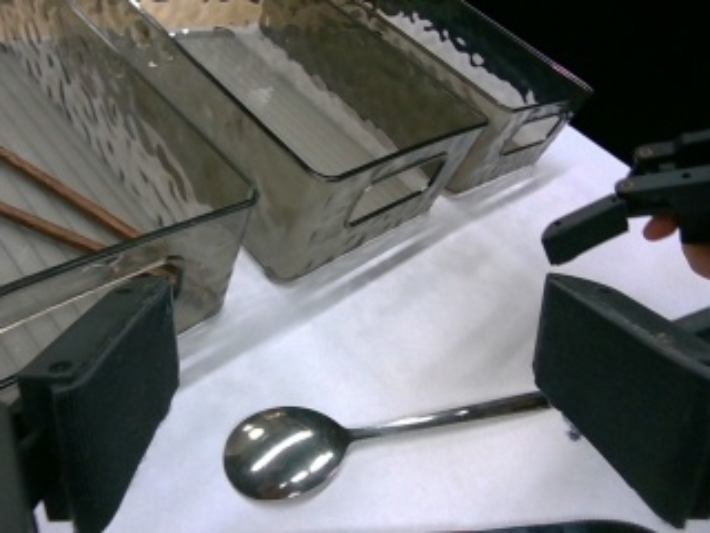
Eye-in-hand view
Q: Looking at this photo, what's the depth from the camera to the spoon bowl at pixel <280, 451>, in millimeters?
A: about 196 mm
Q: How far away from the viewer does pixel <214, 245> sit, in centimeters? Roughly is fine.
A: about 18 cm
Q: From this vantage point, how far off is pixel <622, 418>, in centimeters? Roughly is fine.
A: about 8 cm
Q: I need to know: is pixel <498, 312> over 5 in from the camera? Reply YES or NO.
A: YES
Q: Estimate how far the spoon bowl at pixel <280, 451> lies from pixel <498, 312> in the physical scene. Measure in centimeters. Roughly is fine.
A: about 17 cm
